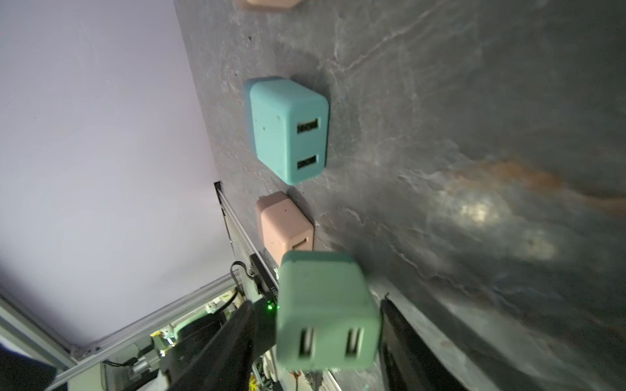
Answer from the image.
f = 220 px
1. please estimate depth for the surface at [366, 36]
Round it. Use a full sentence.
Looking through the camera, the surface at [366, 36] is about 0.07 m away.
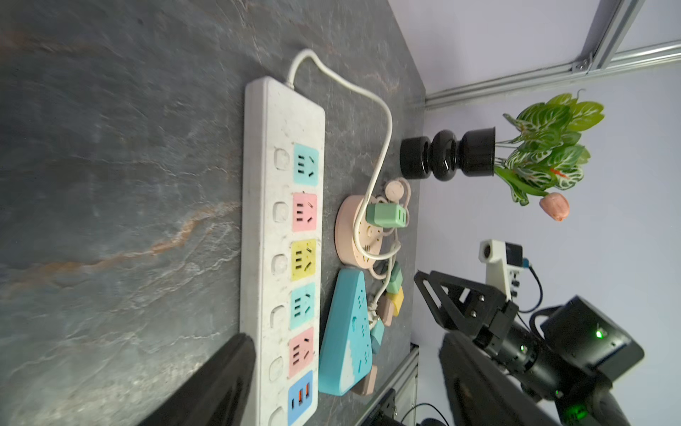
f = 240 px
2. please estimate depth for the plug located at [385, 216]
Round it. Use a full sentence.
Looking through the camera, the plug located at [385, 216] is about 0.32 m away.
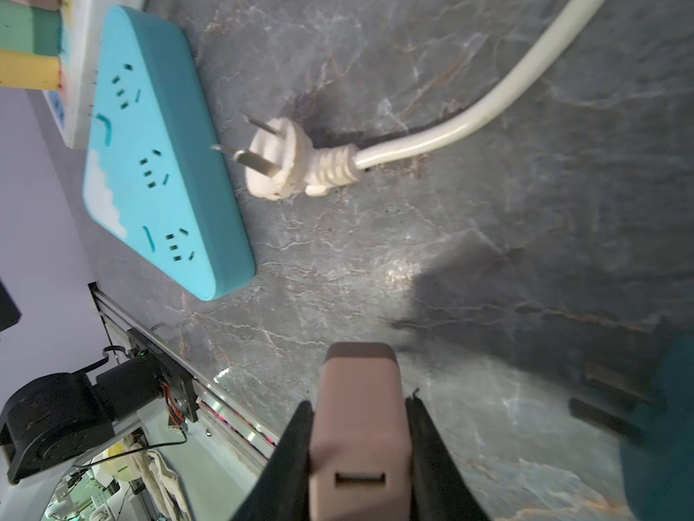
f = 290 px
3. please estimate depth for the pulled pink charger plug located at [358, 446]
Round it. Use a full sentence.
Looking through the camera, the pulled pink charger plug located at [358, 446] is about 0.07 m away.
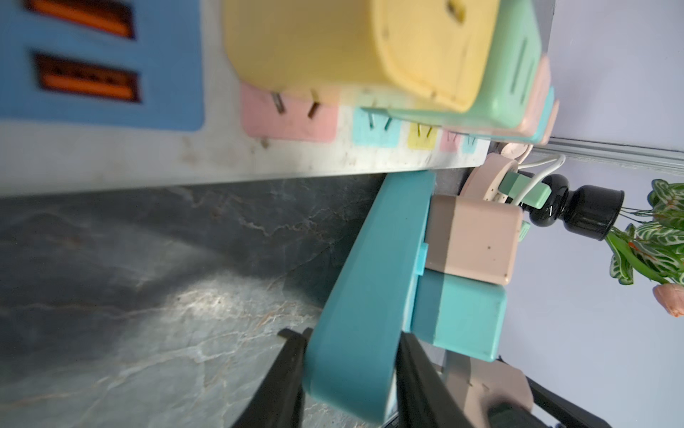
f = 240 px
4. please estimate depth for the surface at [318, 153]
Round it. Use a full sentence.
Looking through the camera, the surface at [318, 153] is about 0.08 m away.
